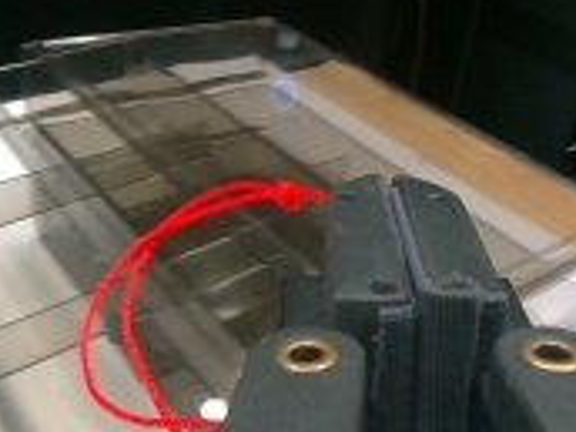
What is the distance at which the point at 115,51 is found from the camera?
33.5cm

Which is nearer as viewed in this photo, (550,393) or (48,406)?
(550,393)

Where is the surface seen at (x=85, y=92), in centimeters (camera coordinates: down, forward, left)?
(-5.6, 33.0, 9.0)

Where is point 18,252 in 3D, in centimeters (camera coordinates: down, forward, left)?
(1.8, 36.5, 13.1)

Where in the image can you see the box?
(5, 226)

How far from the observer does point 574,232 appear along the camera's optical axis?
10.10 inches

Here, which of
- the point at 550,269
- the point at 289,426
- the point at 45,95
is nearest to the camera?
the point at 289,426

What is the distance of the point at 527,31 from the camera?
149.2 cm

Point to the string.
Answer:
[135,293]

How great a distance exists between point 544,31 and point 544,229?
1.340 m

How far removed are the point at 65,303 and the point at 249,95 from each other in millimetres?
134

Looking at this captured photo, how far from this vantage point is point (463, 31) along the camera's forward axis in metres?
1.527

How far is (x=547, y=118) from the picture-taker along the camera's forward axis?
60.93 inches

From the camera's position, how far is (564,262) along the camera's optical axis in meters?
0.220

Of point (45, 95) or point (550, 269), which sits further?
point (45, 95)

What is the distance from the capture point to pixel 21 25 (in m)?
1.145

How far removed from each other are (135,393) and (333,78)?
0.168 m

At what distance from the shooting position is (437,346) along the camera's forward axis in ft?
0.258
